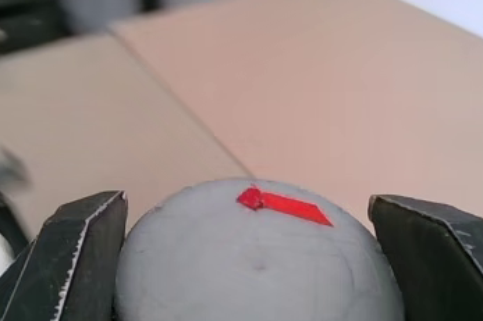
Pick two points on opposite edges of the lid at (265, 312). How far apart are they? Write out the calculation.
Physical span ≈ 4.3 cm
Edges: (116, 312), (402, 312)
Apparent span = 402 - 116 = 286 px
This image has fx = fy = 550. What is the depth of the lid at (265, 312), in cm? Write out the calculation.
Distance = focal length × physical span / apparent span = 550 × 4.3 / 286 = 8.3 cm
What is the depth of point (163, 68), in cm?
64.4
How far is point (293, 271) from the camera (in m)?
0.09
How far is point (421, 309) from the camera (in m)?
0.08
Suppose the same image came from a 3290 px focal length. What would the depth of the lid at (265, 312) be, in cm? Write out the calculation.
Distance = focal length × physical span / apparent span = 3290 × 4.3 / 286 = 49.5 cm
